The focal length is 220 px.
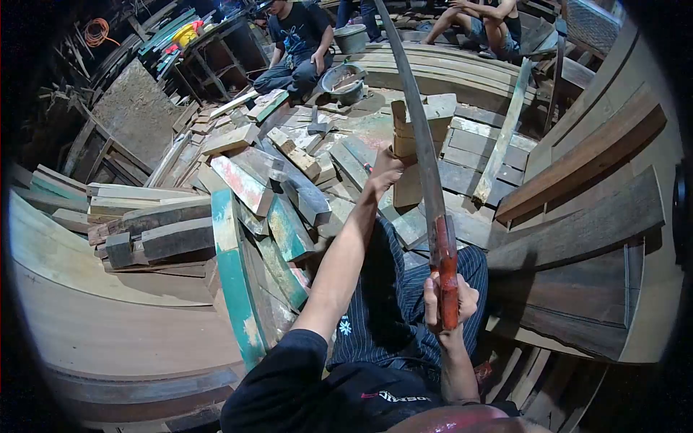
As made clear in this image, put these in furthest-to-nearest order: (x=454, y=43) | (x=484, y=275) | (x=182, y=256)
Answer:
1. (x=454, y=43)
2. (x=182, y=256)
3. (x=484, y=275)

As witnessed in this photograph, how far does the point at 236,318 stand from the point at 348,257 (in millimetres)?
555

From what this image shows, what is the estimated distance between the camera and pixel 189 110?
170.0 centimetres

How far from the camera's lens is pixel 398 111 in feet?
0.989

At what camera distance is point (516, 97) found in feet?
2.216

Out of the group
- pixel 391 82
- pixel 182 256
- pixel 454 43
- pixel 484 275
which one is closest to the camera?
pixel 484 275

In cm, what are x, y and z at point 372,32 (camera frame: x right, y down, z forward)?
(18.4, -156.3, 142.3)

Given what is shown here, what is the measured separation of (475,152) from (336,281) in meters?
0.847

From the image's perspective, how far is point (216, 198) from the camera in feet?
2.691

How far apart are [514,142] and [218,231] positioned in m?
1.359

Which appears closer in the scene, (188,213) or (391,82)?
(188,213)

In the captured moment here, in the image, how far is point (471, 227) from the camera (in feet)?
2.354

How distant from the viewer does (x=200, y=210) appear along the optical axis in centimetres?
86.4

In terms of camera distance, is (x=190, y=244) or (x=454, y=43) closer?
(x=190, y=244)

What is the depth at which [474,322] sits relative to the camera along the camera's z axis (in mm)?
454

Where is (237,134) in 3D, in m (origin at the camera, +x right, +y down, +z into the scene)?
(-0.549, -0.385, 0.915)

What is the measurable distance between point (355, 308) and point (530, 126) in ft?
3.851

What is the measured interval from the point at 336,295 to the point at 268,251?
22.22 inches

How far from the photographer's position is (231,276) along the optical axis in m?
0.699

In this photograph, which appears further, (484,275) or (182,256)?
(182,256)

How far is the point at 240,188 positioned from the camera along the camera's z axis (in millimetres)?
853

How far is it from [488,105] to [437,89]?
0.955 feet

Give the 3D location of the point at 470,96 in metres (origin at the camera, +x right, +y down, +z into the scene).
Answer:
(0.624, -0.622, 0.926)
